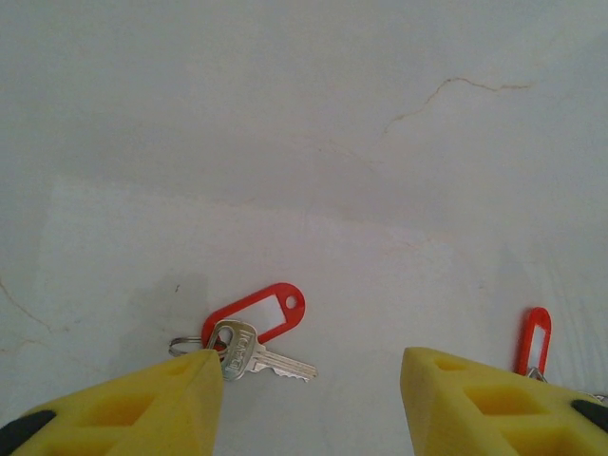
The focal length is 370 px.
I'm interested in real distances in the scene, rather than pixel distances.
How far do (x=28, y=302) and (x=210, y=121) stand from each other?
10.6 centimetres

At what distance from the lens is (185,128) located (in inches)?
6.79

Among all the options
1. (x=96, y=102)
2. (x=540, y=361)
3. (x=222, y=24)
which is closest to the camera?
(x=96, y=102)

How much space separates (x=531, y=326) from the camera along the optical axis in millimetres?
218

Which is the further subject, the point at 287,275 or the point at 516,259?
the point at 516,259

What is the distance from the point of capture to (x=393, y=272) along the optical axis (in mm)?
195

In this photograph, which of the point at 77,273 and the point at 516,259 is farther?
the point at 516,259

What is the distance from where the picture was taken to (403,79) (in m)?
0.22

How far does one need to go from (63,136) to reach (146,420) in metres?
0.14

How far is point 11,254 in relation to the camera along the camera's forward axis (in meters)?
0.14

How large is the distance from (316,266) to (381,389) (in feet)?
0.22

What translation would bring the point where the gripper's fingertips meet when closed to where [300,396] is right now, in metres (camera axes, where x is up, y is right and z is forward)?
(-0.042, -0.003, 0.075)

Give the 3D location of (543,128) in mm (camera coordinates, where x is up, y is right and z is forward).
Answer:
(67, 164, 253)

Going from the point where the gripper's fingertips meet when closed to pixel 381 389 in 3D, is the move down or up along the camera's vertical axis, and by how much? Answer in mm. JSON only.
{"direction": "down", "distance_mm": 44}

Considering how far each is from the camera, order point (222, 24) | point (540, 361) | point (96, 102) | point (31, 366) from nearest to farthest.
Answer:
point (31, 366) < point (96, 102) < point (222, 24) < point (540, 361)

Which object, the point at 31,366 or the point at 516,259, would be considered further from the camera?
the point at 516,259

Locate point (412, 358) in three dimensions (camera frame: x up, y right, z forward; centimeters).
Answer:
(-3.0, 2.4, 8.4)

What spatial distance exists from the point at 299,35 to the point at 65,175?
0.14 metres

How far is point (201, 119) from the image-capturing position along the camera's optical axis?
17.6cm

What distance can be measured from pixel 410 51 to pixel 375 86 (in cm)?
3.8

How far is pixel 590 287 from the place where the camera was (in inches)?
9.50

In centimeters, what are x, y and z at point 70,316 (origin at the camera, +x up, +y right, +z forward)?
(-3.5, -9.1, 14.5)

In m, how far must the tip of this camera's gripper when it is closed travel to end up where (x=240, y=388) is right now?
0.08

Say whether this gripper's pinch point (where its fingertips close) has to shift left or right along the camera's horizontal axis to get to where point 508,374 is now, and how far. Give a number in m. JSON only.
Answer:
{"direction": "right", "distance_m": 0.039}

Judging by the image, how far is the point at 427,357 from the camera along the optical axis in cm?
8.2

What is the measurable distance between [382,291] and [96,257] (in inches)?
5.21

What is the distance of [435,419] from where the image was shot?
71 millimetres
